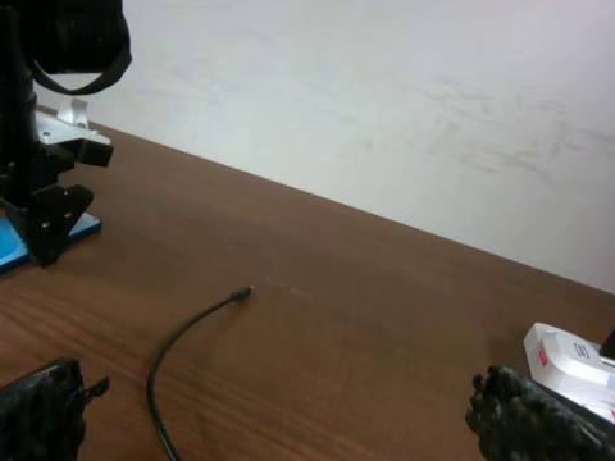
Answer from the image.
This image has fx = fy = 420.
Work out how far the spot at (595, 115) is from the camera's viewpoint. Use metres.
0.512 m
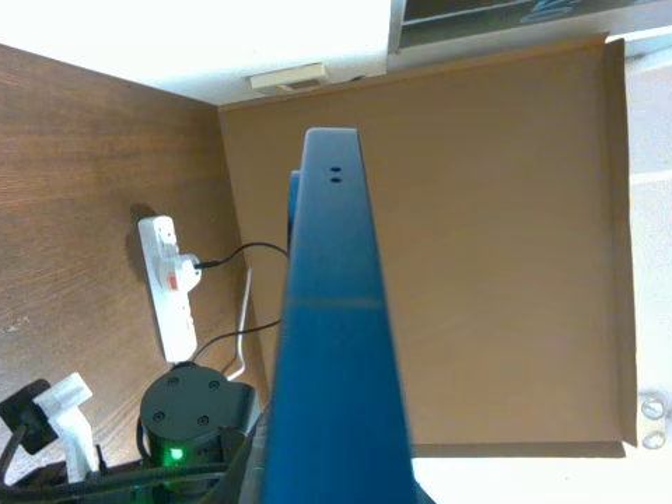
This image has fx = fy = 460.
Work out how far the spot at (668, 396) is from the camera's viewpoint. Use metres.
2.309 m
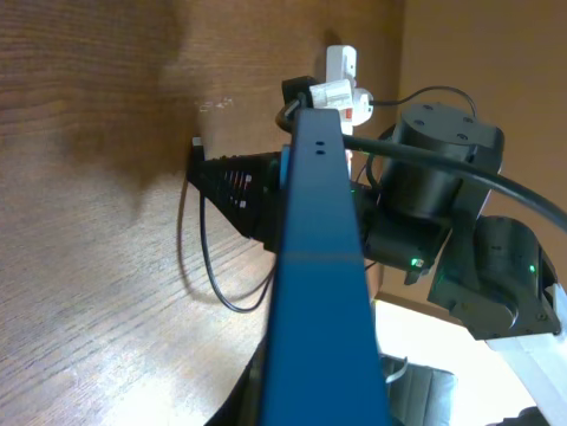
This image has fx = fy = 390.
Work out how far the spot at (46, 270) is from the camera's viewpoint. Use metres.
0.252 m
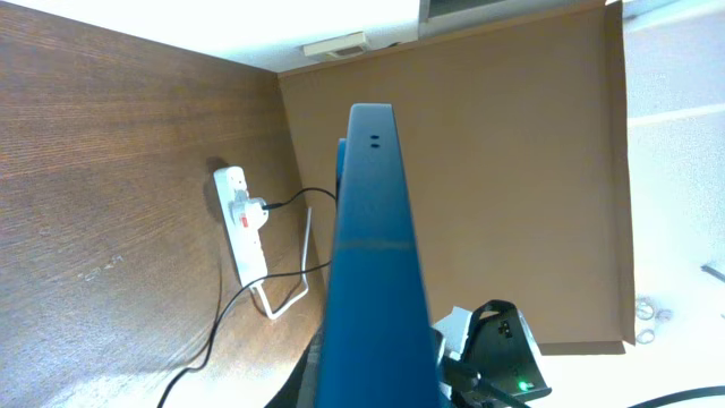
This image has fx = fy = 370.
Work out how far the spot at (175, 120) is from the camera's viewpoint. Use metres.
0.519 m
